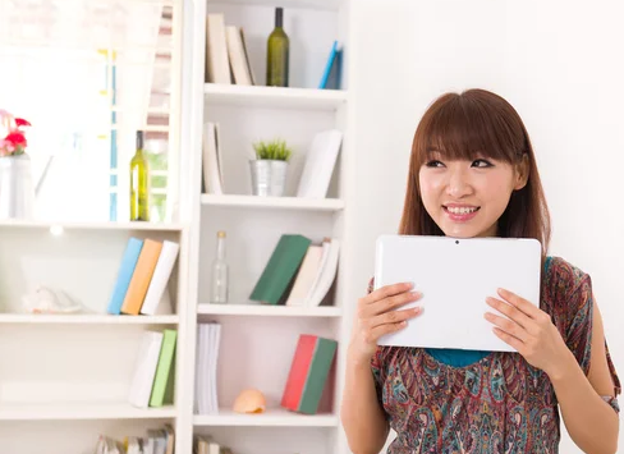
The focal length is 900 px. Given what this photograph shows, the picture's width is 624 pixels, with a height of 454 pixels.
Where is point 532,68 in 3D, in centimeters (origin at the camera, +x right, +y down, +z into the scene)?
(67, -48, 273)

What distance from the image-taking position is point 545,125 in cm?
257

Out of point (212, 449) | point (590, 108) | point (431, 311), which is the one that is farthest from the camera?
point (212, 449)

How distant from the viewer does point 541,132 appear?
8.50 feet

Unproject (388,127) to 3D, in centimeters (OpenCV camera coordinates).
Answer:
(25, -33, 300)

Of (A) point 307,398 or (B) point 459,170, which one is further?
(A) point 307,398

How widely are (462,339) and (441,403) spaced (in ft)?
0.29

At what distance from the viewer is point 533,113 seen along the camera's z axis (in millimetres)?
2667

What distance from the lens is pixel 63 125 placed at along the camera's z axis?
117 inches

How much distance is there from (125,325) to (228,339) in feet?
1.11

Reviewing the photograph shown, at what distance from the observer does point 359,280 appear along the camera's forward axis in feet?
9.78

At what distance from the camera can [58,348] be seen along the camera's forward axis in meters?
2.88

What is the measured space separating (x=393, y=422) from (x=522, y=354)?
0.21m

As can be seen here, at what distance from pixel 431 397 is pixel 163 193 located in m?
2.00

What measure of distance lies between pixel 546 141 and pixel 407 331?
1.58 meters

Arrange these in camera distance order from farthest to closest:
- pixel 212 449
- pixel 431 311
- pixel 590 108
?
pixel 212 449
pixel 590 108
pixel 431 311

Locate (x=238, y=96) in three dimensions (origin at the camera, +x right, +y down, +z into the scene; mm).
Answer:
(-225, -399, 2757)

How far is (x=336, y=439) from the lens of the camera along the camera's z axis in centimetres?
272

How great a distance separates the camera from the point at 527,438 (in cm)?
110

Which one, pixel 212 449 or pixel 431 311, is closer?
pixel 431 311

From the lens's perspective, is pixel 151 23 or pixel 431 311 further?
pixel 151 23

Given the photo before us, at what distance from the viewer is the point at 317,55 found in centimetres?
299

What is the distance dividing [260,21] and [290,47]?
134mm
